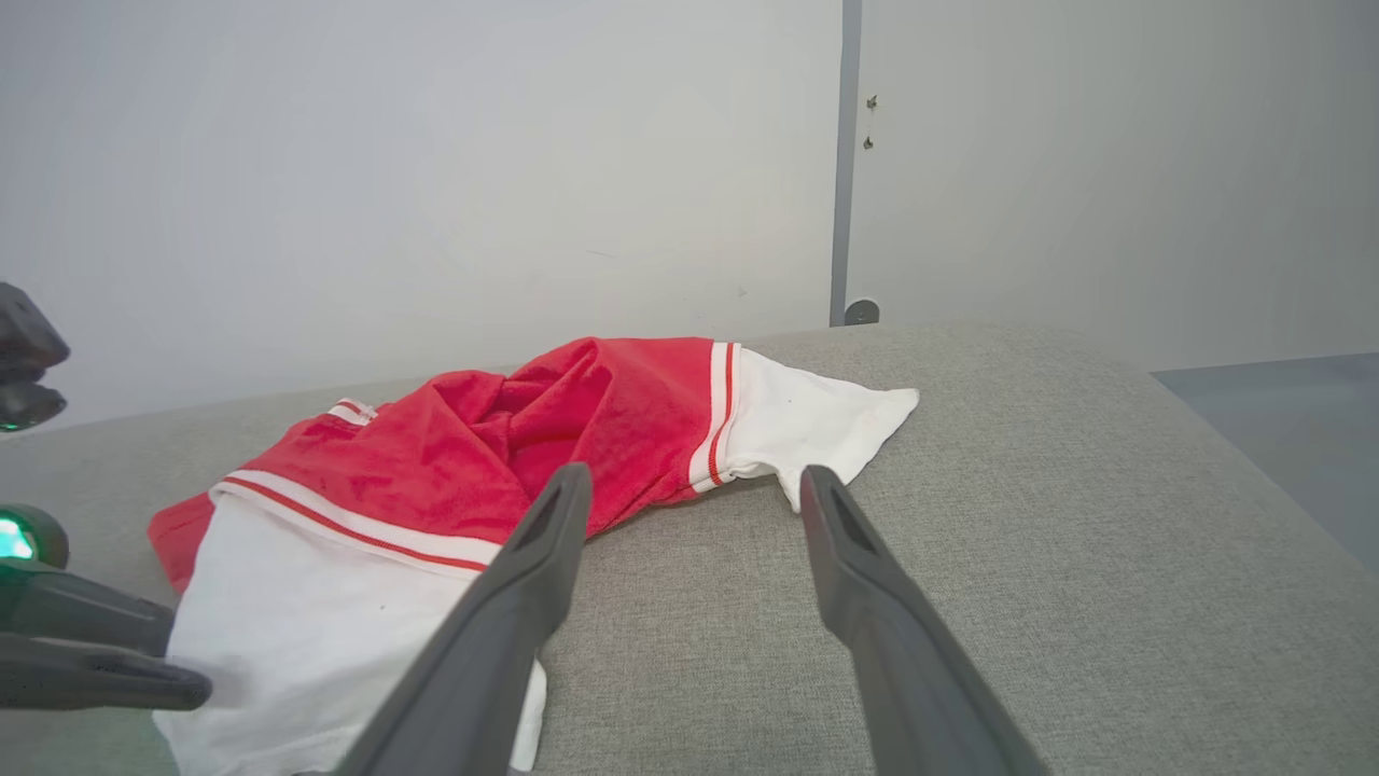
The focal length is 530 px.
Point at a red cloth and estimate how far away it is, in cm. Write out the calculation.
Pixel: (409, 477)
Endpoints: (287, 518), (731, 400)
Span in the image = sqrt((731 - 287)^2 + (518 - 400)^2) = 459 px
Real span: about 20.2 cm
Distance from the camera = focal length * real span / span in the image = 530 * 20.2 / 459 = 23.3 cm
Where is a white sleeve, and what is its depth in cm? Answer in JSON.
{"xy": [811, 418], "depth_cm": 28.6}
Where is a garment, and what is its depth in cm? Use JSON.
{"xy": [332, 545], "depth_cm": 20.2}
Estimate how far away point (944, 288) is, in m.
0.647
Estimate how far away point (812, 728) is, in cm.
17.9
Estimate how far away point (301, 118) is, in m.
0.474
